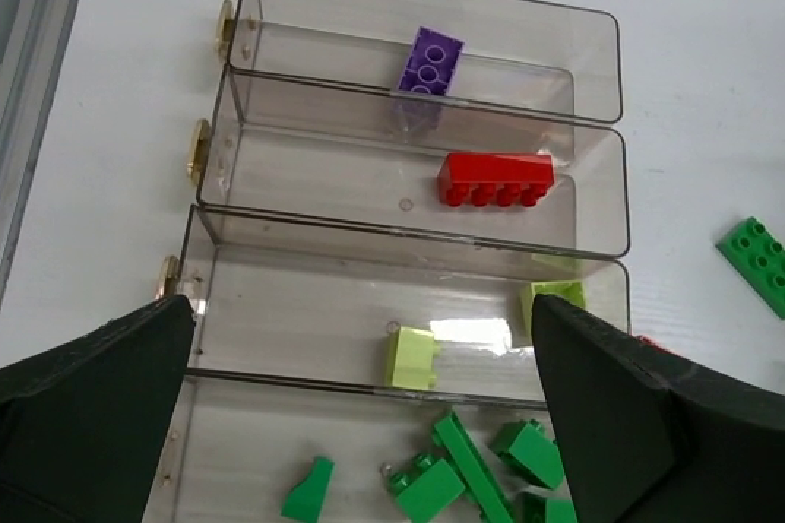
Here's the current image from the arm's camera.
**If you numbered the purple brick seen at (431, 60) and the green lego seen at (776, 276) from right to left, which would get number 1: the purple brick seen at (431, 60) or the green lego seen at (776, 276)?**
The green lego

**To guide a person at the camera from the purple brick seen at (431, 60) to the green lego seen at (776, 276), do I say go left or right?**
Right

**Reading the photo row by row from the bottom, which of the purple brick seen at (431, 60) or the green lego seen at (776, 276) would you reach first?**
The green lego

